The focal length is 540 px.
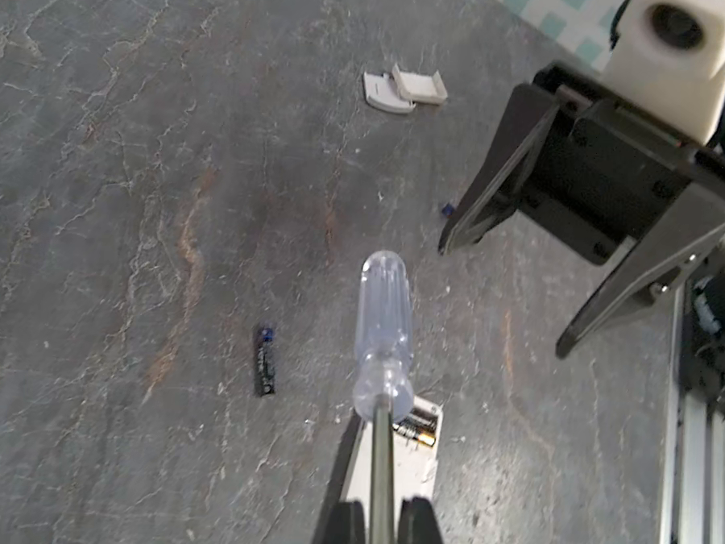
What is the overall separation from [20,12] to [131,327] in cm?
26.5

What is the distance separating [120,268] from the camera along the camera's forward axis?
14.38 inches

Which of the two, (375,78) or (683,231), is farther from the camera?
(375,78)

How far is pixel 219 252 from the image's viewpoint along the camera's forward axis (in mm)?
394

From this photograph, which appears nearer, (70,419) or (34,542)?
(34,542)

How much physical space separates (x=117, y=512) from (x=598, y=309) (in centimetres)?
27.1

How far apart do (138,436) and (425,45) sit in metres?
0.459

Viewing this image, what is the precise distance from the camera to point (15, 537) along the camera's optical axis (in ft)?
0.957

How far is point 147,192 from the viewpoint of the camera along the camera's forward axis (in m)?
0.395

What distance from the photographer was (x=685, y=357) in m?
0.503

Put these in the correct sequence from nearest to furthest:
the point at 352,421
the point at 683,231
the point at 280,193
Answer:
the point at 683,231
the point at 352,421
the point at 280,193

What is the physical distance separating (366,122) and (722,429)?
41.3cm

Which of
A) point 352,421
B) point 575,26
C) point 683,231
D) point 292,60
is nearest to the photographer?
point 683,231

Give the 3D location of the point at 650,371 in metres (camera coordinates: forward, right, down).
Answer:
(0.488, 0.261, 0.082)

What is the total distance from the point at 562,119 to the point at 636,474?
1.028 feet

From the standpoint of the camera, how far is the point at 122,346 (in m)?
0.346

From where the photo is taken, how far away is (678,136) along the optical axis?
224mm

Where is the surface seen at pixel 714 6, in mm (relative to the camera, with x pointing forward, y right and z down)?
(155, 107, -75)

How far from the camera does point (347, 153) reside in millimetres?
476

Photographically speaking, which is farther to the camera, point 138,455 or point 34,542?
point 138,455

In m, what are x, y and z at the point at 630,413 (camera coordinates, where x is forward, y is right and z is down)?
(0.458, 0.226, 0.109)

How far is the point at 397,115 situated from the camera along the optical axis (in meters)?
0.518

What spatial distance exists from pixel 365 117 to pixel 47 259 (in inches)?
11.23
